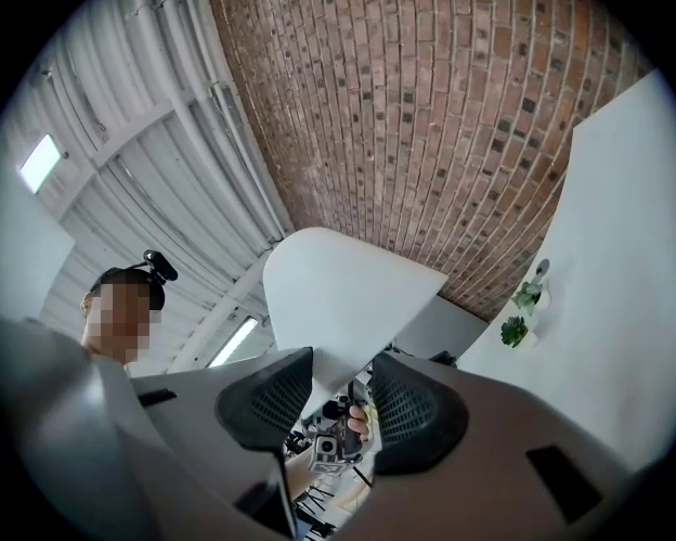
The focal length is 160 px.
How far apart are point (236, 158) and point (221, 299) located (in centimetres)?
180.7

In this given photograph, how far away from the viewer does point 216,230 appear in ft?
5.248

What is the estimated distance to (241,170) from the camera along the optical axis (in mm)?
1138

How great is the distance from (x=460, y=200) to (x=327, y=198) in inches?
36.35

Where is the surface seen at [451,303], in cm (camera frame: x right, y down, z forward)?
(85.6, 24.8, 107.3)

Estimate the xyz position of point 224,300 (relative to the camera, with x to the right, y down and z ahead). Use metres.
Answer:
(-1.562, 0.421, 1.973)

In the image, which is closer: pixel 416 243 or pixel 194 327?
pixel 416 243

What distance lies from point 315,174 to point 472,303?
1.524m

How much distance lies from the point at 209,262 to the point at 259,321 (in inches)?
46.03

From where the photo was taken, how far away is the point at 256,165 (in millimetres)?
1277

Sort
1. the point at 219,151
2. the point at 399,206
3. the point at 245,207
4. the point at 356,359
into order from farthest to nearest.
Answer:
the point at 245,207 > the point at 219,151 > the point at 399,206 > the point at 356,359

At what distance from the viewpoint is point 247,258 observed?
2163mm

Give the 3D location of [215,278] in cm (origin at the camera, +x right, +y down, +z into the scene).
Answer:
(-160.4, 10.2, 183.6)

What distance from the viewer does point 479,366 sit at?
380 millimetres

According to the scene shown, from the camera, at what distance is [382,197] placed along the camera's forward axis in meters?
0.899

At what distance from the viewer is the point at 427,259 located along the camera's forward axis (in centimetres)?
103.8

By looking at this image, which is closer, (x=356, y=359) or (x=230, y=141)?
(x=356, y=359)

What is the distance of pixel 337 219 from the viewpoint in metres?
1.353

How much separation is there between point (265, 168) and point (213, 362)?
2440 mm

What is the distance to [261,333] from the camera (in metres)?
3.196

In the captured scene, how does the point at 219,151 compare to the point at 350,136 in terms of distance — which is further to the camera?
the point at 219,151

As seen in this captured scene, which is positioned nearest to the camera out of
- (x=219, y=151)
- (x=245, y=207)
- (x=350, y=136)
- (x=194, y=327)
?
(x=350, y=136)

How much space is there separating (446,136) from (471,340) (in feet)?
4.049
